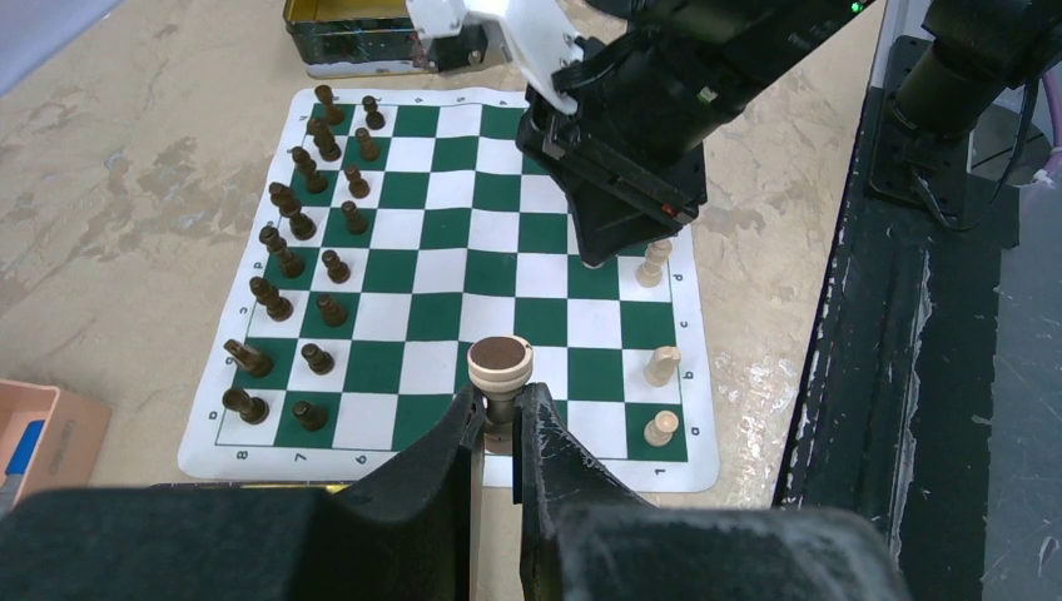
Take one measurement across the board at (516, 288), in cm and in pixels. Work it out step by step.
Physical size ≈ 33.3 cm
Opposite edges: (235, 280), (698, 294)
Apparent size = √((698 - 235)² + (294 - 280)²) = 463 px
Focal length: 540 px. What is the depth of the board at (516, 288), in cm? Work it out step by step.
Depth = focal length · physical size / apparent size = 540 · 33.3 / 463 = 38.8 cm
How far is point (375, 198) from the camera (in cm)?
42.0
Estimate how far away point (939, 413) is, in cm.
33.9
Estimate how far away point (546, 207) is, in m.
0.417
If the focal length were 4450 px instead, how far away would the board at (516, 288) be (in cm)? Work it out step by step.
Depth = focal length · physical size / apparent size = 4450 · 33.3 / 463 = 320.1 cm
